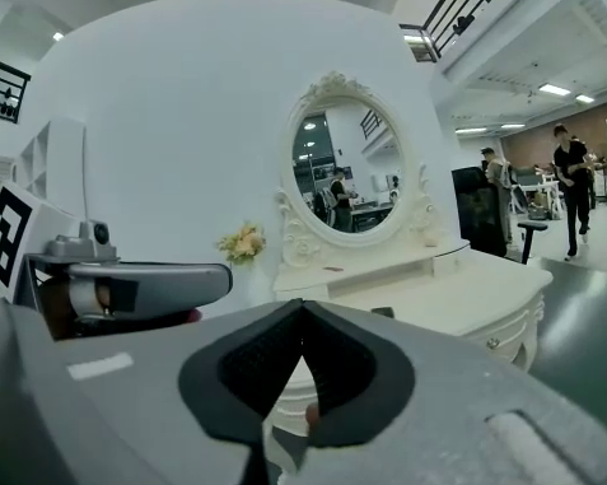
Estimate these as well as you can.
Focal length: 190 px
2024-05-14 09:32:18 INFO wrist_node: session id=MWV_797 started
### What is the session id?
MWV_797

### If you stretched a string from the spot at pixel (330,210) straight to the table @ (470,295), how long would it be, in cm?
55.3

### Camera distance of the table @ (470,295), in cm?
45.5

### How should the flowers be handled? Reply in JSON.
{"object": "flowers", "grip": "gentle", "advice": "Hold low by the stems or base and avoid squeezing the petals."}

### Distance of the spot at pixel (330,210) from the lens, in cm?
74.5

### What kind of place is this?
A large indoor workspace with white walls

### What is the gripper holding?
Nothing that can be seen

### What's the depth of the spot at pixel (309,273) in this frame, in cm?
72.7

